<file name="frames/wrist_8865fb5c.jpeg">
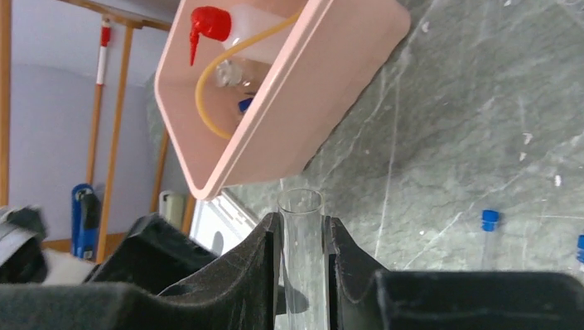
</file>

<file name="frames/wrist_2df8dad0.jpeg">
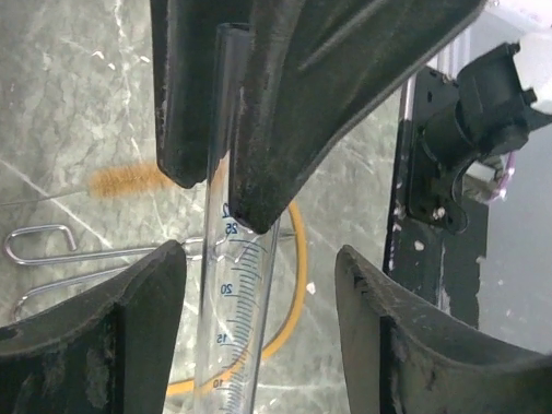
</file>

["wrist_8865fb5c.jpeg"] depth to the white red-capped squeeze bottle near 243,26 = 16.1 in
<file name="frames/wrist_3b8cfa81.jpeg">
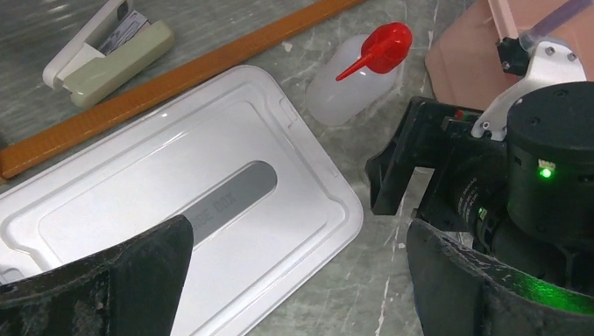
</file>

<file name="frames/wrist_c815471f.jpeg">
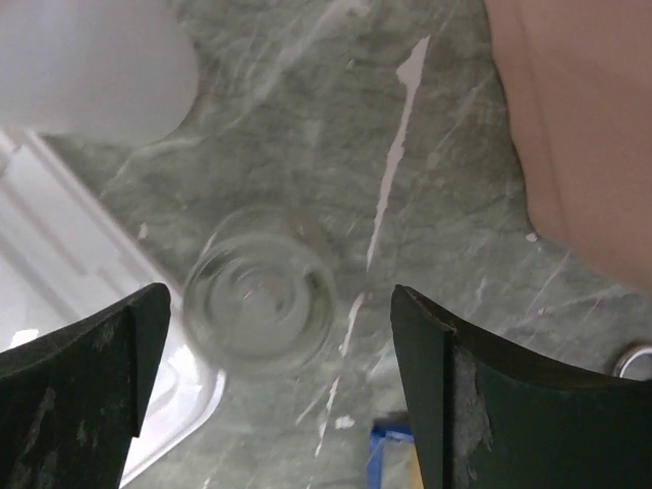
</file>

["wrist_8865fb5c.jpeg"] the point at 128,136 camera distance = 35.5 in
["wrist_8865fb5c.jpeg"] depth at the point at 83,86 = 35.6 in
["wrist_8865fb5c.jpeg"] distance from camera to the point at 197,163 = 17.1 in
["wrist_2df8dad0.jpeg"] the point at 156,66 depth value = 4.1 in
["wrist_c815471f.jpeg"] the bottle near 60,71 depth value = 3.6 in
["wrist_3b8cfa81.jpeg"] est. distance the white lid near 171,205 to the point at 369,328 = 9.4 in
